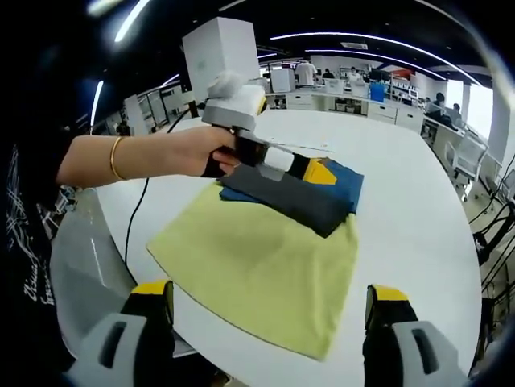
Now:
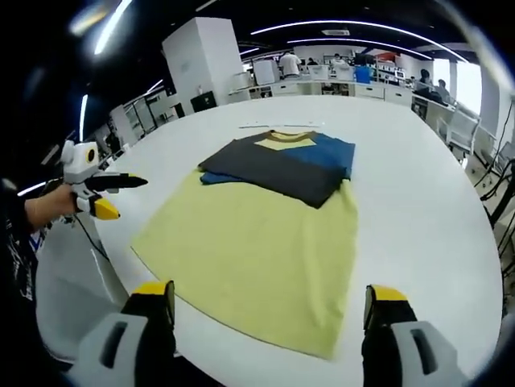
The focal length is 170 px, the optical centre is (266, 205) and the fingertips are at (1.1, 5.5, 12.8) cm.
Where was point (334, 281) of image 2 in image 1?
[332, 300]
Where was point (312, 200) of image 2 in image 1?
[321, 230]
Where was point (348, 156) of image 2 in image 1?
[357, 188]
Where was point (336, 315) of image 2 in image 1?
[331, 326]
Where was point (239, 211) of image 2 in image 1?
[256, 232]
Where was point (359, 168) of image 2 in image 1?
[364, 202]
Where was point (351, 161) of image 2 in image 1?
[358, 194]
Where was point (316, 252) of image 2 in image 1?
[320, 276]
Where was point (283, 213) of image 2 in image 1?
[294, 238]
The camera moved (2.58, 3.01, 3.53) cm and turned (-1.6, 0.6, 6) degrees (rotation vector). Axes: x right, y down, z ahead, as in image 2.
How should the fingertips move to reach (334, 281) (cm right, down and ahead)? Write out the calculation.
In image 1: (332, 300)
Lens distortion: too large to triangulate
Depth ≈ 15.5 cm
Right of the camera ≈ 7.1 cm
Down from the camera ≈ 8.0 cm
Offset = (right, down, depth) − fingertips = (7.1, 8.0, 15.5) − (1.1, 5.5, 12.8) = (6.0, 2.5, 2.7) cm
Is that point where the fingertips would close? no
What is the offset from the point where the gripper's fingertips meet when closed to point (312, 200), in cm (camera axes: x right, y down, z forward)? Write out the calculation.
In image 1: (321, 230)
Lens distortion: too large to triangulate
Depth ≈ 23.7 cm
Right of the camera ≈ 6.7 cm
Down from the camera ≈ -0.8 cm
Offset = (right, down, depth) − fingertips = (6.7, -0.8, 23.7) − (1.1, 5.5, 12.8) = (5.6, -6.3, 10.9) cm
Is that point where the fingertips would close? no
